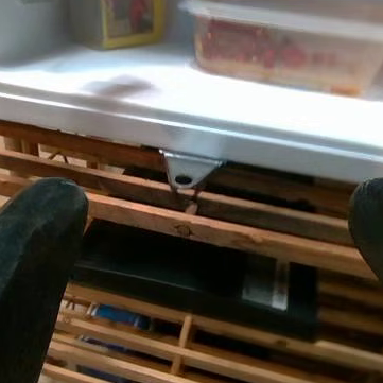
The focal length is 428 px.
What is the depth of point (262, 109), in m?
0.33
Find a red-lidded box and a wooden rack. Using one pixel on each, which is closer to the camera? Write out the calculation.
Red-lidded box: at (116, 3), depth ≈ 40.7 cm
Wooden rack: at (164, 222), depth ≈ 27.3 cm
Comparison: 27.3 < 40.7
Answer: wooden rack
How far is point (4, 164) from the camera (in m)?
0.32
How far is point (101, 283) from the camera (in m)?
0.43
